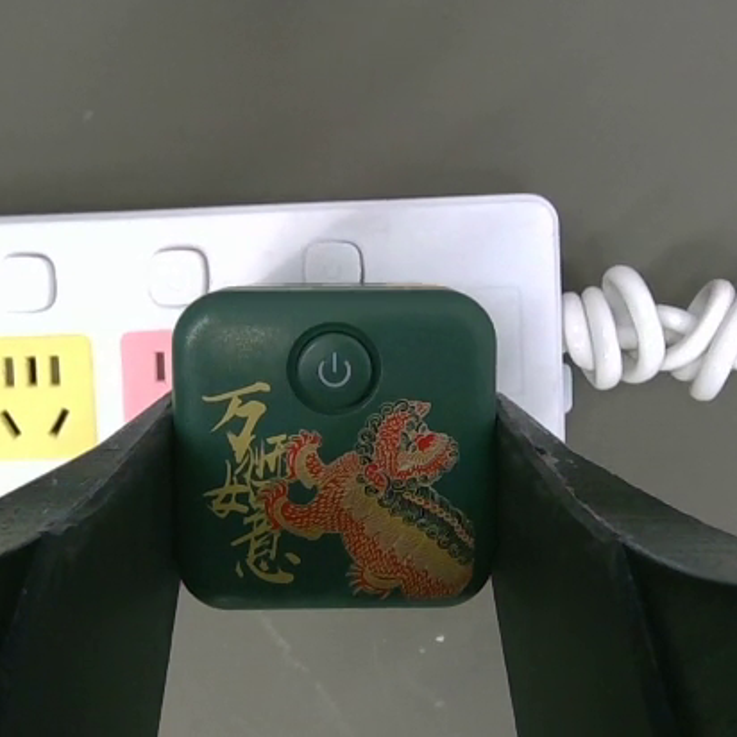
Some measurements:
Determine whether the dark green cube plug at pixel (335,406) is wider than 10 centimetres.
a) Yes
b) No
b
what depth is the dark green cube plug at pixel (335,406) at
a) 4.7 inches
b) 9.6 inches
a
